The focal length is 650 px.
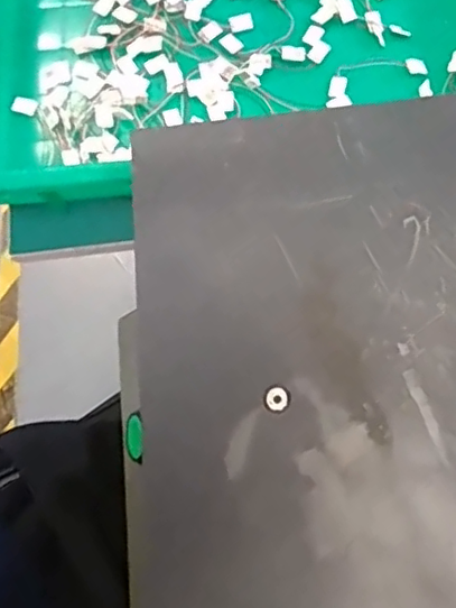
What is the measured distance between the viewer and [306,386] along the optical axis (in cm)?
35.5

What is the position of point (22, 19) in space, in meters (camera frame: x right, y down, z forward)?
(-0.171, -0.237, 0.532)

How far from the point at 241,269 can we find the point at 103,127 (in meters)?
0.19

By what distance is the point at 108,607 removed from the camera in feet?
1.56

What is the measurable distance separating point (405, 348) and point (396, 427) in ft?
0.14

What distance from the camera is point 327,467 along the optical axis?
13.55 inches

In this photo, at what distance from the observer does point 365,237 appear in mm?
359

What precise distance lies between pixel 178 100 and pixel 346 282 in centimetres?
22.2

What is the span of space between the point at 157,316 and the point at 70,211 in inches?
5.96

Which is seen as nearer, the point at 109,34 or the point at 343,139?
the point at 343,139

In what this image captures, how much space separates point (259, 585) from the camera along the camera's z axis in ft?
1.10

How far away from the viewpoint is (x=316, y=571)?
33.3 cm

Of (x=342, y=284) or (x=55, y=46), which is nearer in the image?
(x=342, y=284)

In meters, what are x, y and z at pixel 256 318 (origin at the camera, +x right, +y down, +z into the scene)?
(0.016, 0.007, 0.366)

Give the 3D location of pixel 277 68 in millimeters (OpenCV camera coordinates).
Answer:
(38, -184, 485)

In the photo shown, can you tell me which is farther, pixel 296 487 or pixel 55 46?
pixel 55 46

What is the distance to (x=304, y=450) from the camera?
0.35 metres

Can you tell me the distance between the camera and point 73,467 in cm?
51.6

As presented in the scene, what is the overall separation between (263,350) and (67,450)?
235 mm

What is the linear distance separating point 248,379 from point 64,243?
0.654 feet

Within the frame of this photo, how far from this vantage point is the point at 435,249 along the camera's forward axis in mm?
355
